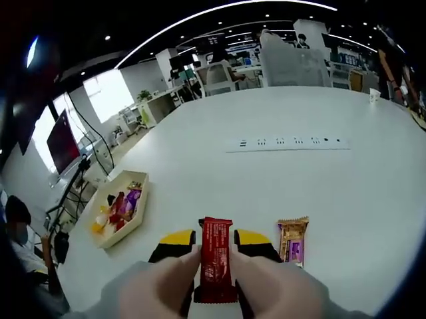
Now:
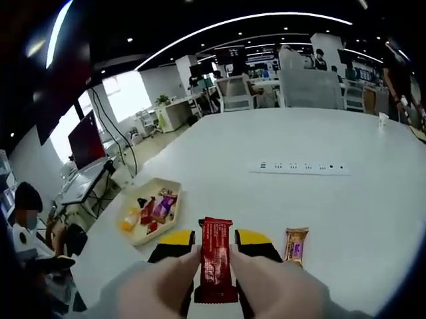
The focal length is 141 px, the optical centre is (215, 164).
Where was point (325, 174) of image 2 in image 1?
[318, 148]
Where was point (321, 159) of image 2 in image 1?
[311, 133]
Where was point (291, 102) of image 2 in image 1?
[274, 82]
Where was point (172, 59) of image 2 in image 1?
[151, 54]
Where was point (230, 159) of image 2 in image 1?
[205, 141]
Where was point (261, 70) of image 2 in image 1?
[244, 58]
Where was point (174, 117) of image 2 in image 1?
[157, 111]
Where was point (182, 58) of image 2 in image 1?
[162, 52]
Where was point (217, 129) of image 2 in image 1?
[194, 114]
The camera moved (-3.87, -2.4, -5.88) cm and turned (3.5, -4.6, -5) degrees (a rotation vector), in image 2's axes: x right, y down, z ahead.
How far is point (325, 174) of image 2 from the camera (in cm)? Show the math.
Match in image 1: (318, 148)
Lens distortion: too large to triangulate
Depth by eye ≈ 27.1 cm
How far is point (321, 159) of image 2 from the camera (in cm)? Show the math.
Match in image 1: (311, 133)
Lens distortion: too large to triangulate
Depth by eye ≈ 31.6 cm
